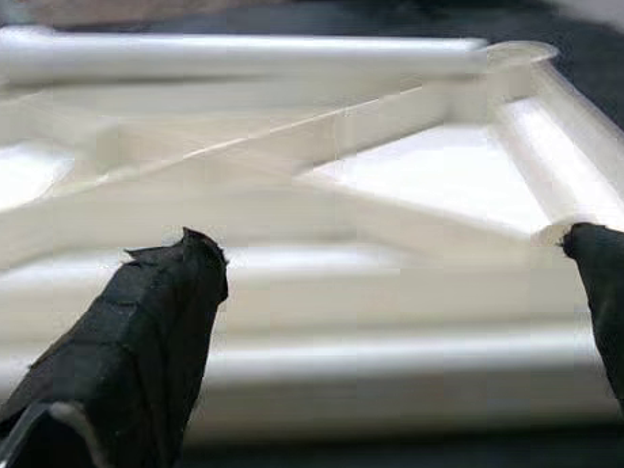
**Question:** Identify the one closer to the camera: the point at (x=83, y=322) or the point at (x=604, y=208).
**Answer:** The point at (x=83, y=322) is closest.

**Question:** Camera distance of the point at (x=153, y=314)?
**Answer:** 7.5 cm from the camera.

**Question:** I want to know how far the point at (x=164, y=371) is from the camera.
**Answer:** Depth: 7.8 cm.

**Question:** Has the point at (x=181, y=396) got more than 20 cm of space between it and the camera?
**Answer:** Nope

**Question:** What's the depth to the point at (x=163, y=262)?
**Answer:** Depth: 8.6 cm.

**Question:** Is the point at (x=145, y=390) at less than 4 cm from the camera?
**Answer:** Nope

